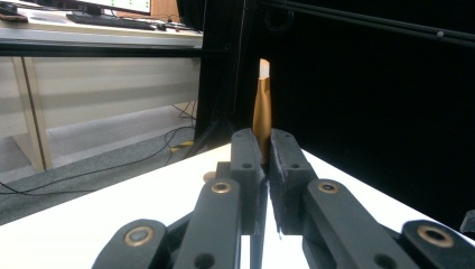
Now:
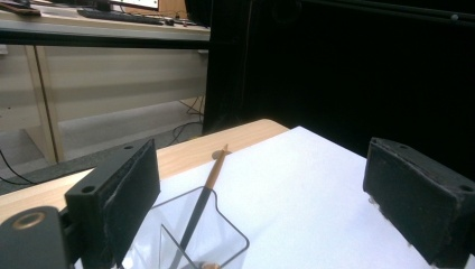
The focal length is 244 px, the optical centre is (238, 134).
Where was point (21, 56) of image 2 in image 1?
[8, 63]
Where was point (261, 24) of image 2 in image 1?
[254, 31]
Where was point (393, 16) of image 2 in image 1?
[383, 29]
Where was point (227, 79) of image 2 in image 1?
[220, 85]
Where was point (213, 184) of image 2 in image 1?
hidden
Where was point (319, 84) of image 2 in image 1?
[311, 93]
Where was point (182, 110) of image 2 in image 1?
[173, 114]
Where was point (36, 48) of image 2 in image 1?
[23, 55]
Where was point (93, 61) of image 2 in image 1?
[83, 67]
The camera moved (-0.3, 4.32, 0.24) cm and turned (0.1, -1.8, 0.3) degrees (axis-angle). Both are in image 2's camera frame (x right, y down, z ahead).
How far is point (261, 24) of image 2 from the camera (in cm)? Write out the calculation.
Same point in image 1: (254, 31)
Lens distortion: small
With the camera's turn undone = (254, 31) rotated by (-0.1, 1.8, -0.3) degrees = (261, 31)
Shift in y = 31 - 24 = 7 px, too small to triangulate
Depth: about 138.3 cm
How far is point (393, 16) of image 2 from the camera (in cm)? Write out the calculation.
Same point in image 1: (383, 29)
Lens distortion: small
With the camera's turn undone = (383, 29) rotated by (-0.1, 1.8, -0.3) degrees = (393, 27)
Shift in y = 27 - 16 = 11 px
Pixels from centre = 27 - 134 = -107 px
Depth = (focal length * move down - pixels from centre * move ahead) / shift = (244 * 4.32 - (-107) * 0.24) / 11 = (1054.08 - (-25.68)) / 11 = 1079.76 / 11 = 98.2 cm
